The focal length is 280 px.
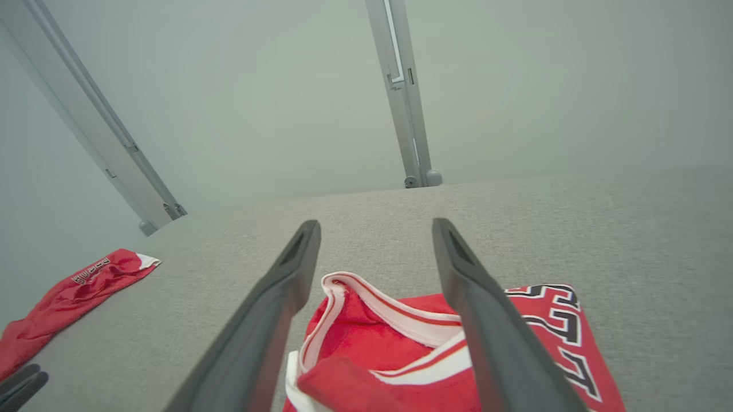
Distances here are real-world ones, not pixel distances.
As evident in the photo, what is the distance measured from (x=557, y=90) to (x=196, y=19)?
2.570ft

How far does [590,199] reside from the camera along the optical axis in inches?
12.14

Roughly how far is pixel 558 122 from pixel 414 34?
13.30 inches

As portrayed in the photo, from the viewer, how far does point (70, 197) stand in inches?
30.13

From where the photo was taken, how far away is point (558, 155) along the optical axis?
594mm

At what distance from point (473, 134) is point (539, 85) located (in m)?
0.149

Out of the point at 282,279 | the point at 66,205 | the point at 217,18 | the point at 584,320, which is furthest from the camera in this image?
the point at 66,205

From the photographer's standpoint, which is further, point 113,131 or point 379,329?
point 113,131

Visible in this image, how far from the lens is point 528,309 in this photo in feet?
0.659

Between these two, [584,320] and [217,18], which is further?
[217,18]

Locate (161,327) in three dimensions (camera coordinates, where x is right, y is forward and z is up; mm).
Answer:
(-239, 322, -144)

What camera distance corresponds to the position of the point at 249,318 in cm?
6.8

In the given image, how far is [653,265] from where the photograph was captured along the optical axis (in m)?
0.225

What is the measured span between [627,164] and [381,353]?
0.672 m

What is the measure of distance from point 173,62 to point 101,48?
234mm

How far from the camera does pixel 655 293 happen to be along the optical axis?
8.12 inches

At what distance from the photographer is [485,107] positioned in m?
0.583

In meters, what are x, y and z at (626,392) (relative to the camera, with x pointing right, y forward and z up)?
(0.160, 0.163, -0.116)

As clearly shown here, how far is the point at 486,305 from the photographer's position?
7.1 centimetres

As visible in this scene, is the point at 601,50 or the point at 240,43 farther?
the point at 240,43

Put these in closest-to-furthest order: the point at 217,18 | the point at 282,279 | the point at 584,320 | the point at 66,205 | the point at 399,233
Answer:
the point at 282,279 < the point at 584,320 < the point at 399,233 < the point at 217,18 < the point at 66,205

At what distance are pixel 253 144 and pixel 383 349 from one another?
2.328 feet

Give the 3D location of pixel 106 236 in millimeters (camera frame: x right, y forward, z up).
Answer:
(-788, 830, -96)
